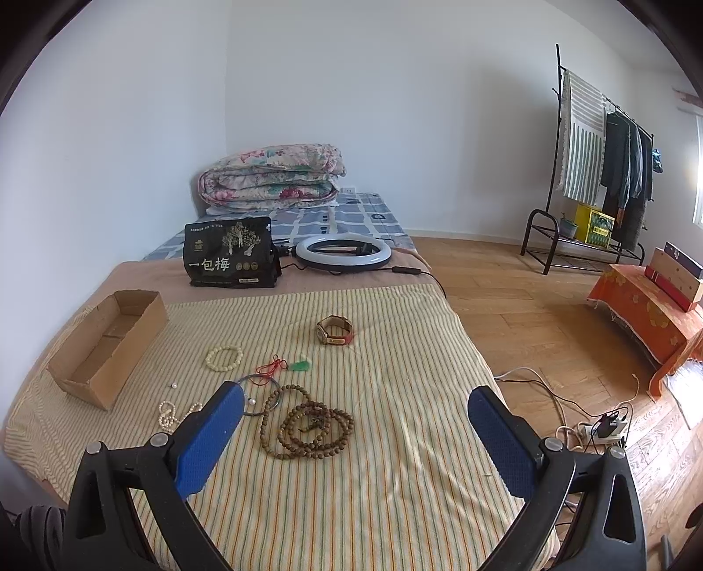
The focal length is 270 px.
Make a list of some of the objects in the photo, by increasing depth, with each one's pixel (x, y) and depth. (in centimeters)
- brown wooden bead necklace: [321, 416], 31.3 cm
- wristwatch: [324, 337], 42.0 cm
- black snack bag: [242, 253], 55.6 cm
- white ring light: [327, 262], 61.9 cm
- folded floral quilt: [305, 175], 118.4 cm

